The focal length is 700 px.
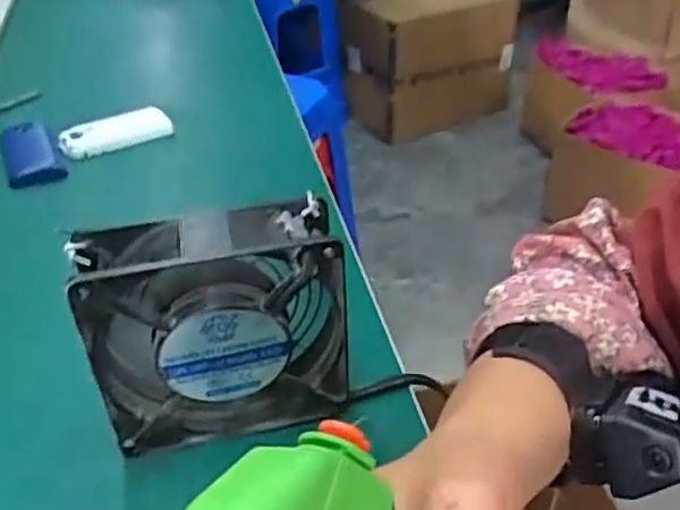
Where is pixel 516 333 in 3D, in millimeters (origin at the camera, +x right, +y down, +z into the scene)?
(79, 35, 308)

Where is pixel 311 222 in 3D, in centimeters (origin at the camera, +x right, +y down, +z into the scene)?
(-1.4, -1.6, 34.0)

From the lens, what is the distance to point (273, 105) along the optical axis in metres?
1.05

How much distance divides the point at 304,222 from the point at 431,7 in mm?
2181

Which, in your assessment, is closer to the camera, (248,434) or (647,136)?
(248,434)

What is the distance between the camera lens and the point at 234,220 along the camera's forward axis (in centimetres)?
33.0

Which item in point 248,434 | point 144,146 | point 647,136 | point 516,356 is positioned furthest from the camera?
point 647,136

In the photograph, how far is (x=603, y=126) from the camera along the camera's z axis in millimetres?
1706

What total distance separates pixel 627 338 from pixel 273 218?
17.3 centimetres

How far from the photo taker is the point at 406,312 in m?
1.68

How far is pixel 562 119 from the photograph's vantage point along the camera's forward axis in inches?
82.01

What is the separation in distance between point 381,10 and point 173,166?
1.88 m

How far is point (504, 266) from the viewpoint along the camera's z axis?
7.175 ft

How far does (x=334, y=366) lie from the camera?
14.48 inches

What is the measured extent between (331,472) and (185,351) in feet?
0.58

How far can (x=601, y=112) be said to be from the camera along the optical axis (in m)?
1.73

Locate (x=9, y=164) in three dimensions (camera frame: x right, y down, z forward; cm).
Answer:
(-27.1, -7.4, 59.0)

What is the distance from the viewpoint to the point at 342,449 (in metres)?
0.18

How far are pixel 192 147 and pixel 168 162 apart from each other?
26 millimetres

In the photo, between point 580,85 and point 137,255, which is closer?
point 137,255

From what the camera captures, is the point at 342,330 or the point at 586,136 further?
the point at 586,136

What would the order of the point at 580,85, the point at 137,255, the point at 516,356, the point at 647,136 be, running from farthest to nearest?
1. the point at 580,85
2. the point at 647,136
3. the point at 137,255
4. the point at 516,356

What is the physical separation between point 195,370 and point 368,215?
60.13 inches
